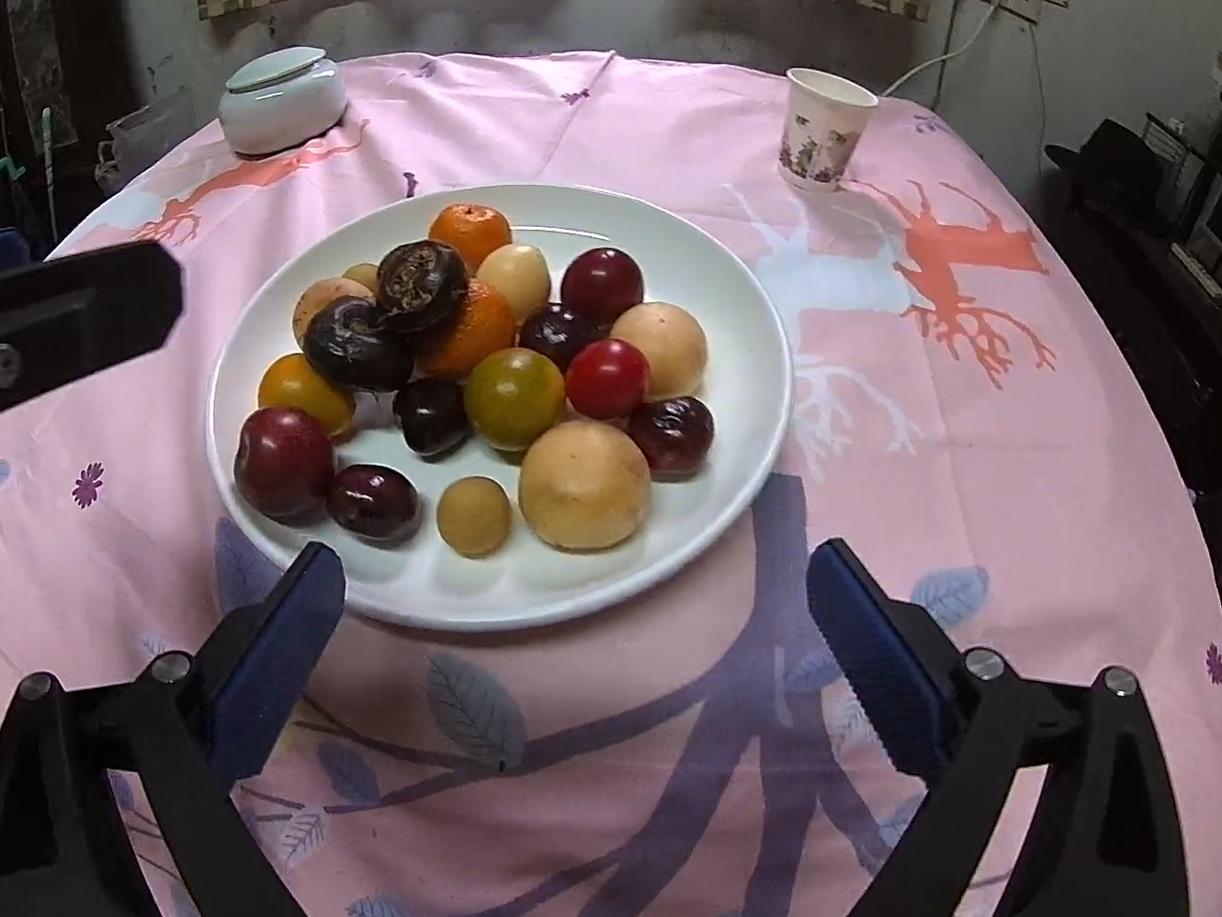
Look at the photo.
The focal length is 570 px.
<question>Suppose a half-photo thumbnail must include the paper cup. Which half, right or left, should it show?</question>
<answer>Right</answer>
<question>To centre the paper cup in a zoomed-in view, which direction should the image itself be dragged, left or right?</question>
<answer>Left</answer>
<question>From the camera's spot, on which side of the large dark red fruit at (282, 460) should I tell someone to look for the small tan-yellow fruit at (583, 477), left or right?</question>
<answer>Right</answer>
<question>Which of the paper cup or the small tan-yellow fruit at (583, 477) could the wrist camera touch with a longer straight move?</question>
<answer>The paper cup</answer>
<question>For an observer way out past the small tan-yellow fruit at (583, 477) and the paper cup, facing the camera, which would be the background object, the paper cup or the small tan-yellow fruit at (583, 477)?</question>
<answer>The small tan-yellow fruit</answer>
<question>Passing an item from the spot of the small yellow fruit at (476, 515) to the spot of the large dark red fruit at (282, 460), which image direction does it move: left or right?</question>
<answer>Left</answer>
